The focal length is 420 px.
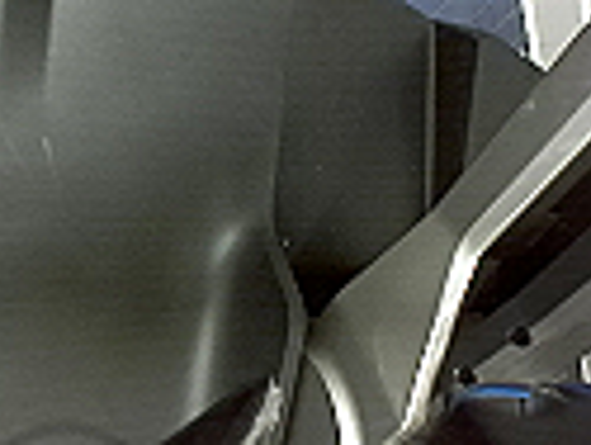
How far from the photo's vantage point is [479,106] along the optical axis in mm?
367

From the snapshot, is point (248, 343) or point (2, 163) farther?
point (248, 343)

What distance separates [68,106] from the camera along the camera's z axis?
0.653 ft

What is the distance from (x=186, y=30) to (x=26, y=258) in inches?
5.32

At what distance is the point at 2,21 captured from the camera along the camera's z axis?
183 millimetres

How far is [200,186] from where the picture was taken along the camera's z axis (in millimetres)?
235

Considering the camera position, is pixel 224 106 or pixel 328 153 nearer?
pixel 224 106

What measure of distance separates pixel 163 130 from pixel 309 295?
161 mm

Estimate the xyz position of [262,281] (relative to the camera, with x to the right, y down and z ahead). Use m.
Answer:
(-0.018, 0.033, 0.236)

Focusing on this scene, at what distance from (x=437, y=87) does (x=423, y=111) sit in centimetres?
2.7

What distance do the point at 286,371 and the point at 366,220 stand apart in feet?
0.520

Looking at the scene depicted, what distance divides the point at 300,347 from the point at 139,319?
8.4cm

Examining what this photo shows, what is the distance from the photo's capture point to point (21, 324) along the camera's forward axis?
19.4cm

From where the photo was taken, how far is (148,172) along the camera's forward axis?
0.219 meters

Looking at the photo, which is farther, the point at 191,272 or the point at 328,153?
the point at 328,153

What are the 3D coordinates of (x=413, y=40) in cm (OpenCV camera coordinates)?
(10.7, -16.4, 38.0)

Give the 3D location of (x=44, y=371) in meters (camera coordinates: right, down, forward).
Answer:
(-0.115, 0.069, 0.200)

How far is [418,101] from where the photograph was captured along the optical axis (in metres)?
0.381

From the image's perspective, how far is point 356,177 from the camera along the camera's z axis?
1.117 ft

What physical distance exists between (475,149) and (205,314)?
0.891 ft

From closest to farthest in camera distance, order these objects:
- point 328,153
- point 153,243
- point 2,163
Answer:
point 2,163 < point 153,243 < point 328,153

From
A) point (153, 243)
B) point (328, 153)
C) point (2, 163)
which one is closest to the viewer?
point (2, 163)

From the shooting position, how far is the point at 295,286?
0.235m
